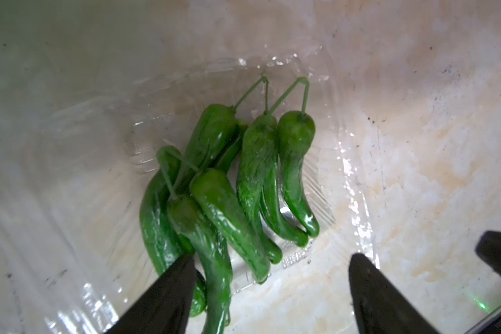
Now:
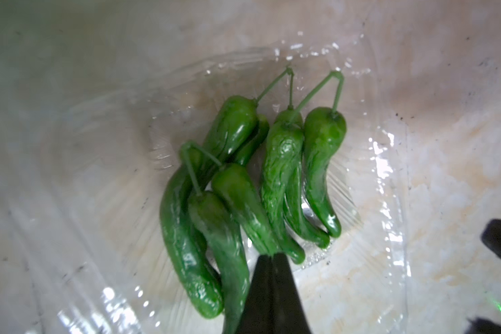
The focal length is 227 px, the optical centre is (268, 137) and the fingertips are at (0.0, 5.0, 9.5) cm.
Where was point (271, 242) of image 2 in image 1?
[248, 245]
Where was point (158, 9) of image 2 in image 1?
[140, 23]
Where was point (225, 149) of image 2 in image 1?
[208, 155]
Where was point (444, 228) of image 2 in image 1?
[419, 225]
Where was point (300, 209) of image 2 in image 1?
[278, 209]
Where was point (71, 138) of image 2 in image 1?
[54, 142]
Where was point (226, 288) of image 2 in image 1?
[207, 286]
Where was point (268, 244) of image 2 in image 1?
[245, 247]
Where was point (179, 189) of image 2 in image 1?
[159, 192]
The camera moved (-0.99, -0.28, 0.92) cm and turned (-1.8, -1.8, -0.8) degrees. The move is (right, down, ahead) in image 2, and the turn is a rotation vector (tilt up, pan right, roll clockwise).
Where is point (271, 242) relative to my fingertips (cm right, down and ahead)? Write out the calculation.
Match in image 1: (248, 245)
Lens distortion: small
With the camera's turn undone = (248, 245) rotated by (1.8, 1.8, 0.8) degrees = (254, 236)
Parallax in x = 254 − 271 = -17 px
Pixels from centre = 254 − 268 = -14 px
Depth = (focal length × move right − pixels from centre × move ahead) ÷ parallax = (227 × (-0.99) − (-14) × 0.92) ÷ (-17) = (-224.73 − (-12.88)) ÷ (-17) = -211.85 ÷ (-17) = 12.5 cm
Right of the camera ≈ 0.2 cm
Down from the camera ≈ 5.4 cm
From the fingertips = (right, down, depth) − fingertips = (0.2, 5.4, 12.5) − (0.0, 5.0, 9.5) = (0.2, 0.4, 3.0) cm
Between the fingers? no
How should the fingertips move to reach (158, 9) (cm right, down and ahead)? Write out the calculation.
Match in image 1: (140, 23)
Lens distortion: small
With the camera's turn undone = (140, 23) rotated by (1.8, 1.8, 0.8) degrees = (149, 14)
Parallax in x = 149 − 158 = -9 px, too small to triangulate
Estimated depth ≈ 11.7 cm
Right of the camera ≈ -5.7 cm
Down from the camera ≈ -6.2 cm
From the fingertips = (right, down, depth) − fingertips = (-5.7, -6.2, 11.7) − (0.0, 5.0, 9.5) = (-5.7, -11.2, 2.2) cm
Between the fingers? no
